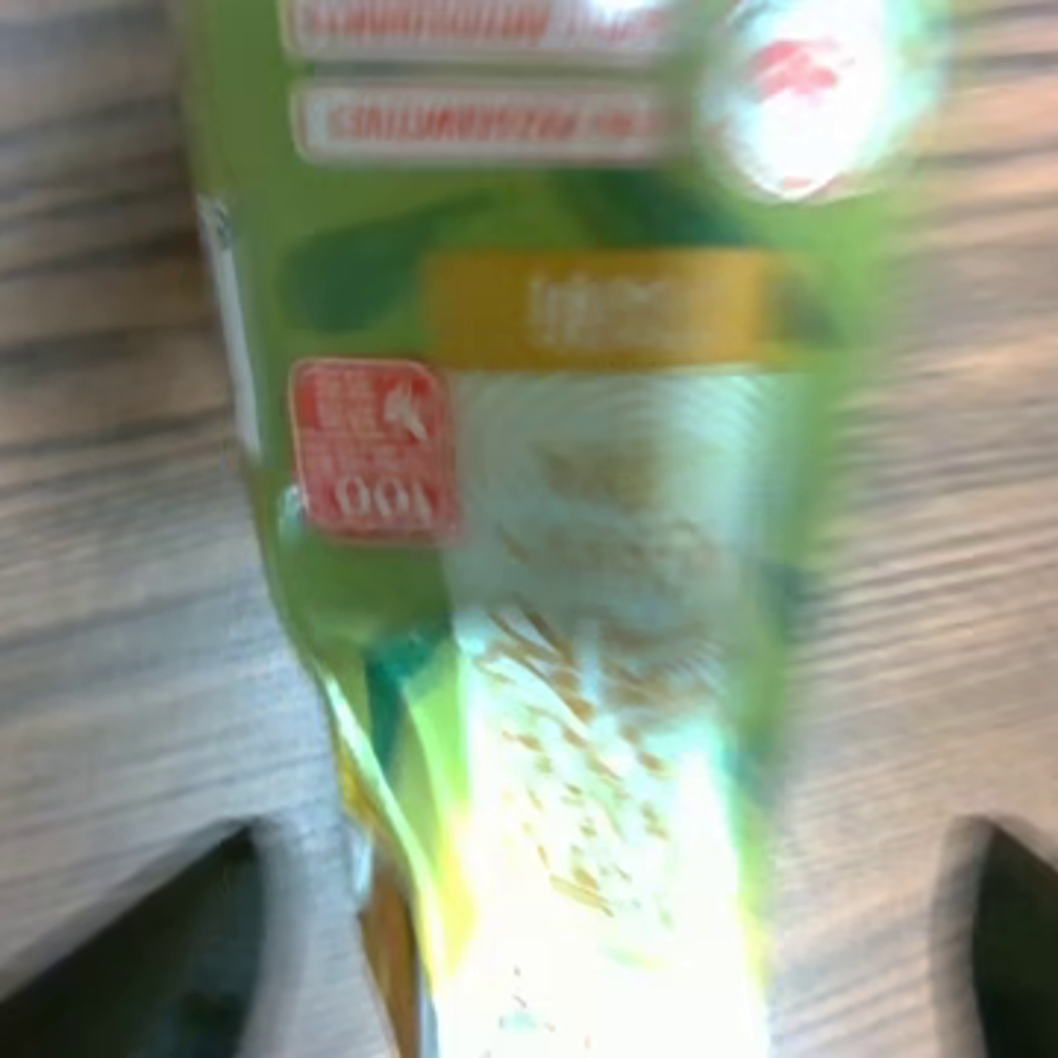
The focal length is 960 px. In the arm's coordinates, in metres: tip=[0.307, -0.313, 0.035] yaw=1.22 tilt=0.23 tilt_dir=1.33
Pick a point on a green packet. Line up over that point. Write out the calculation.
Green packet: pixel (598, 677)
Where the gripper would land: (591, 868)
Error right in the image ≈ 0.000 m
Error up in the image ≈ 0.024 m
Image right, in the arm's axes = (cos(yaw), sin(yaw)) = (cos(1.22), sin(1.22)) = (0.344, 0.939)
Image up, in the arm's axes = (-sin(yaw), cos(yaw)) = (-0.939, 0.344)
Move = error right × image right + error up × image up = 0.000 × (0.344, 0.939) + 0.024 × (-0.939, 0.344) = (-0.023, 0.008) m
Target = tip + move = (0.307, -0.313) + (-0.023, 0.008) = (0.284, -0.305) m
Length of the move = √((-0.023)² + 0.008²) = 0.024 m
Lined up before the move (within 0.02 m)? 0.024 ≥ 0.02, so no
